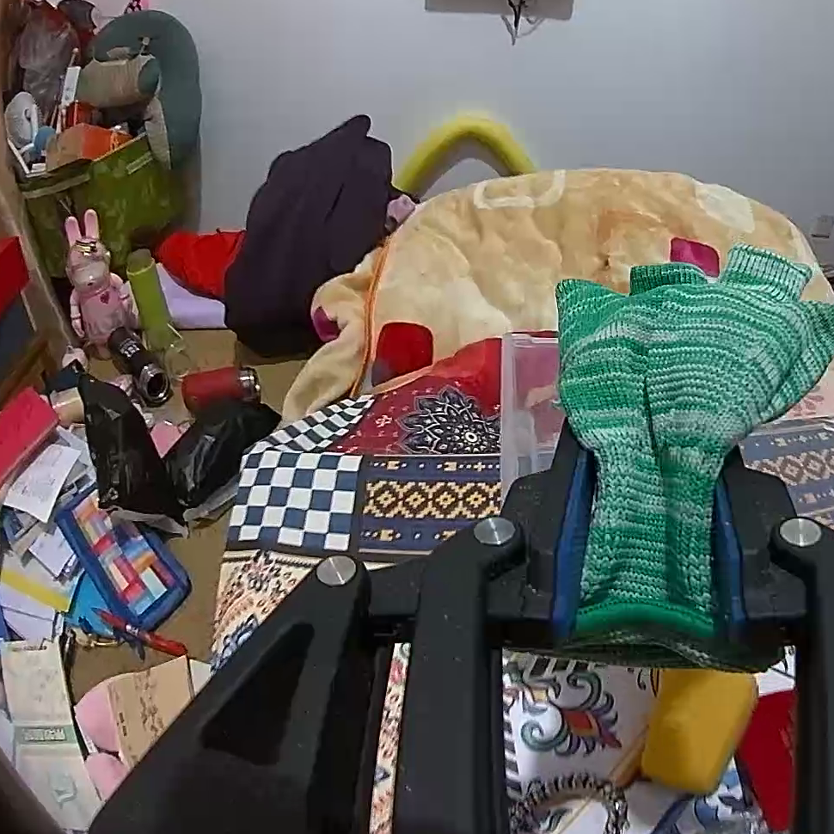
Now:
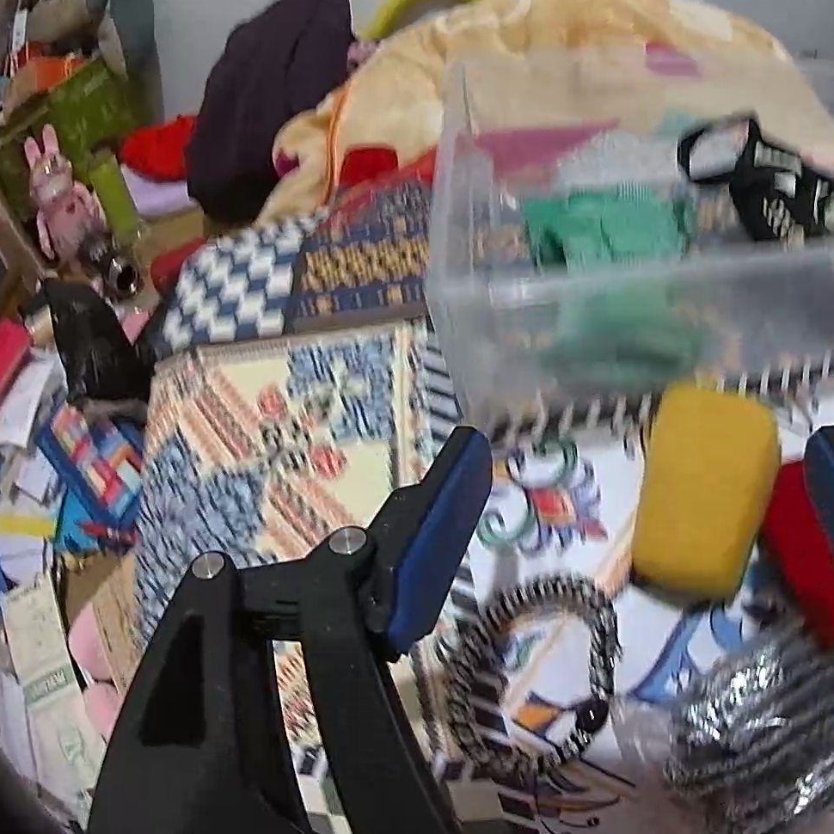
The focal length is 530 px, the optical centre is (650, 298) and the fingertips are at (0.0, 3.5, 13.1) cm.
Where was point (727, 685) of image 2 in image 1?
out of view
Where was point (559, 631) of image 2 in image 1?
[582, 808]
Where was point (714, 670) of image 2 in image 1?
out of view
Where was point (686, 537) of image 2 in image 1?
[680, 758]
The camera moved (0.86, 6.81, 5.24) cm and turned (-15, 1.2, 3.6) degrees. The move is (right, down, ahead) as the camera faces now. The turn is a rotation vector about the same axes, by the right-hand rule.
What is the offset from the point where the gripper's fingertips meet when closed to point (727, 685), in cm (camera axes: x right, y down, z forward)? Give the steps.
In image 1: out of view, so can't triangulate
Depth by eye ≈ 11.2 cm
Right of the camera ≈ 2.1 cm
Down from the camera ≈ 10.3 cm
Offset = (right, down, depth) − fingertips = (2.1, 10.3, 11.2) − (0.0, 3.5, 13.1) = (2.1, 6.8, -1.9) cm
Between the fingers? no
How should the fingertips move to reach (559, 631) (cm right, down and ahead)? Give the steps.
In image 1: (582, 808)
Lens distortion: large, but it has little effect on this depth
Without the rotation = (582, 808) rotated by (15, -1.2, -3.6) degrees = (606, 594)
Parallax in x = 606 − 559 = 47 px
Pixels from centre = 606 − 650 = -44 px
Depth = (focal length × move right − pixels from centre × move ahead) ÷ parallax = (530 × 0.86 − (-44) × 5.24) ÷ 47 = (455.8 − (-230.56)) ÷ 47 = 686.36 ÷ 47 = 14.6 cm
Right of the camera ≈ -3.0 cm
Down from the camera ≈ 10.9 cm
Offset = (right, down, depth) − fingertips = (-3.0, 10.9, 14.6) − (0.0, 3.5, 13.1) = (-3.0, 7.4, 1.5) cm
Between the fingers? no
